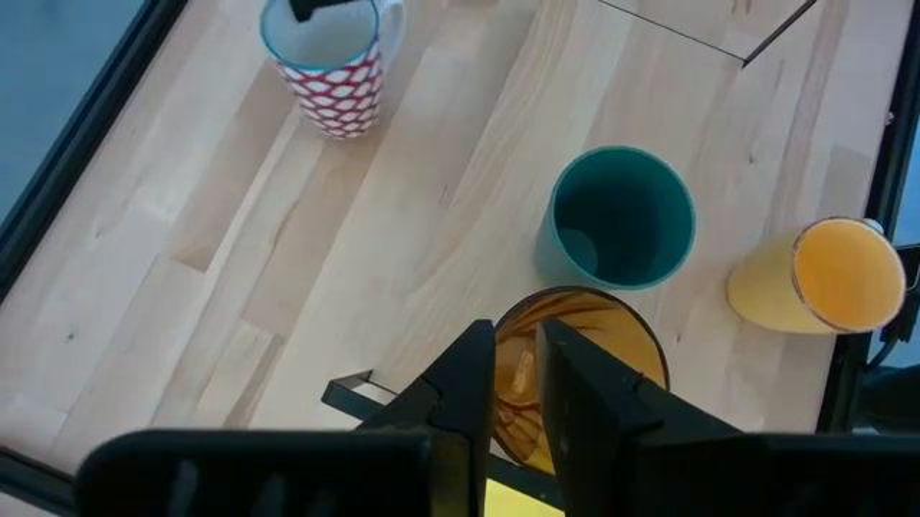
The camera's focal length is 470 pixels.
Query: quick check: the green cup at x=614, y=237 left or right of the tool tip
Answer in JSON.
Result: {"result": "right"}
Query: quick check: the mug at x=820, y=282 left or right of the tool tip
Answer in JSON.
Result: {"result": "right"}
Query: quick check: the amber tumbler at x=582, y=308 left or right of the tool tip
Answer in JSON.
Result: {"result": "right"}
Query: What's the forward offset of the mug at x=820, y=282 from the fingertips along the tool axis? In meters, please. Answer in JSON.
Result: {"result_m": 0.250}
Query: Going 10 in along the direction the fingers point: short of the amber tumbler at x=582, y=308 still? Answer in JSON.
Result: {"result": false}
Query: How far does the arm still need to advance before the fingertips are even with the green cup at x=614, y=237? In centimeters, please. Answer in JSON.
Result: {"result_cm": 25.5}
